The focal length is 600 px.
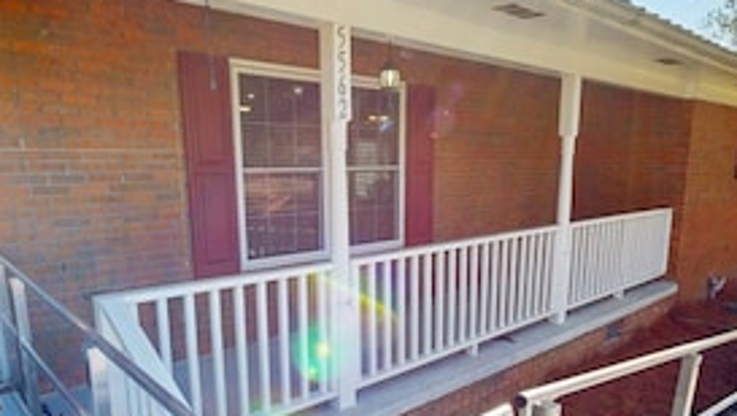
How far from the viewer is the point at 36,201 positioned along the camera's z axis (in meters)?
3.78

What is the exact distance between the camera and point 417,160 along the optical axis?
233 inches

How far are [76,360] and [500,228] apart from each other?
15.2 feet

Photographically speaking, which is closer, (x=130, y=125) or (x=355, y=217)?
(x=130, y=125)

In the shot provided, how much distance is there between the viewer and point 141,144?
4.16 meters

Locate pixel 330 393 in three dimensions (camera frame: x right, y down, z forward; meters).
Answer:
(-0.23, 1.15, 3.56)

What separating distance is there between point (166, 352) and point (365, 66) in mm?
3499

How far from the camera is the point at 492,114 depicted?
21.8ft

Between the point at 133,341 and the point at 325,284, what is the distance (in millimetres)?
1230

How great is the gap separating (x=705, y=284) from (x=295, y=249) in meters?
6.24

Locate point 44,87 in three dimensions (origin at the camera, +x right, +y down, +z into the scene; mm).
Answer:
(-1953, -692, 3790)

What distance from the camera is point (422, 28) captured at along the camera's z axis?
3.82 m

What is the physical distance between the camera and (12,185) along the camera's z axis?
3.70 m

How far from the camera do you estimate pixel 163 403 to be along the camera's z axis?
1709 millimetres

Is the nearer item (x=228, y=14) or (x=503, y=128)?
(x=228, y=14)

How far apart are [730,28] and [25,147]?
10423 millimetres

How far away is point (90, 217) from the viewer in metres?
3.97

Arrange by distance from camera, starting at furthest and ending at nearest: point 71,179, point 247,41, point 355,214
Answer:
point 355,214 > point 247,41 > point 71,179

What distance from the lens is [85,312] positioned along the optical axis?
13.1ft

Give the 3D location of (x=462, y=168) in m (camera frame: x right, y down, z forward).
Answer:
(1.01, -0.37, 6.42)

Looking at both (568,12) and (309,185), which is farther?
(309,185)

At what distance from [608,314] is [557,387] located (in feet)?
14.2

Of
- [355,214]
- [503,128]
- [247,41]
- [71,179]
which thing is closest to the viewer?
[71,179]
